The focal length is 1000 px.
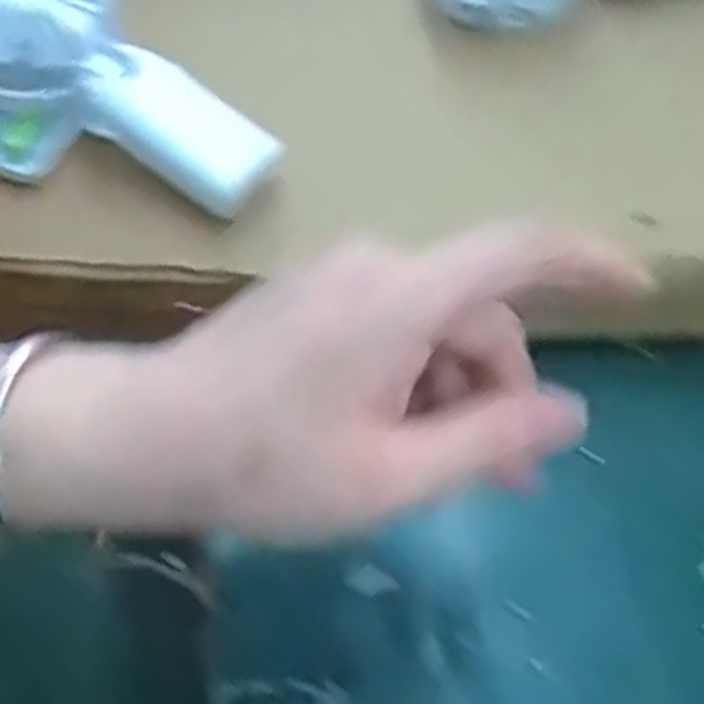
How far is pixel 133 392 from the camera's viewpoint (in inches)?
10.60

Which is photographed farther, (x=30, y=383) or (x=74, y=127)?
(x=74, y=127)

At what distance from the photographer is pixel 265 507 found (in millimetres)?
259

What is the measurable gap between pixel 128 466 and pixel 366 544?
0.143 m

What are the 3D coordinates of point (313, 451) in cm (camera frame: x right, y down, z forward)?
(-1.0, 2.6, 25.6)

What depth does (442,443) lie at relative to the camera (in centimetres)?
26.5

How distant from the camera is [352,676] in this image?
1.199 ft

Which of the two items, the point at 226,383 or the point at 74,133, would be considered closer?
the point at 226,383

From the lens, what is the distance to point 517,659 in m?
0.372

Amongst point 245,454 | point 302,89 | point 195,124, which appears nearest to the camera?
point 245,454

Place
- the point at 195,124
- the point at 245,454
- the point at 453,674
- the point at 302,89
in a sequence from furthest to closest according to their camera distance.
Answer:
1. the point at 302,89
2. the point at 195,124
3. the point at 453,674
4. the point at 245,454

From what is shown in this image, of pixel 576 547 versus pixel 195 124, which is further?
pixel 195 124

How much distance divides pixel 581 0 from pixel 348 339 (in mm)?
362

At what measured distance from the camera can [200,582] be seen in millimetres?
377

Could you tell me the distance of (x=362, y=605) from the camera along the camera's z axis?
0.375 metres

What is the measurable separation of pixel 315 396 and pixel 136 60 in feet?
0.892

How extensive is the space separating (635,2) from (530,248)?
33.9 centimetres

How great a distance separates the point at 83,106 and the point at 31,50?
0.114ft

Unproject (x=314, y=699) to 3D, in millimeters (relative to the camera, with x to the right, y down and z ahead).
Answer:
(-14, 125, 361)

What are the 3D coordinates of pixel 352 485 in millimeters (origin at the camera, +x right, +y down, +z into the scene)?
(0, 35, 261)

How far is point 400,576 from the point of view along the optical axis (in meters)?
0.380

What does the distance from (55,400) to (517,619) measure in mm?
200

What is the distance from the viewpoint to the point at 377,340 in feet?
0.831
